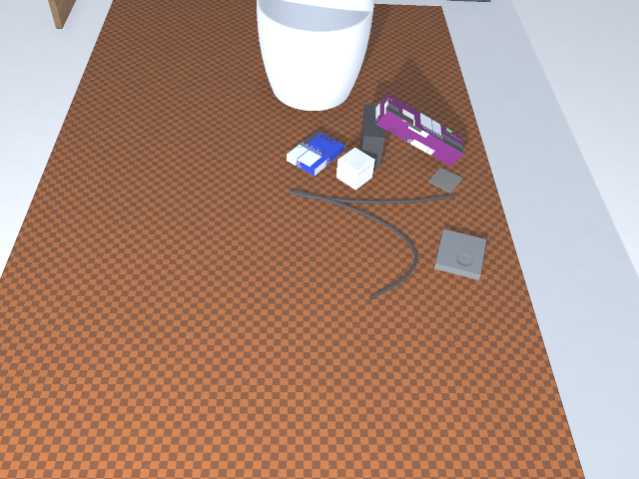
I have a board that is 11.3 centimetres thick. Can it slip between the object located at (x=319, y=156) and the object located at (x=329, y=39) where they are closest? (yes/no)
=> No.
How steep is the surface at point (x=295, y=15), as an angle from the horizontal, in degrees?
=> 84
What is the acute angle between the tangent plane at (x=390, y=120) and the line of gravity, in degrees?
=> 1
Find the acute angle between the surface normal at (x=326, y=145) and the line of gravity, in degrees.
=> 0
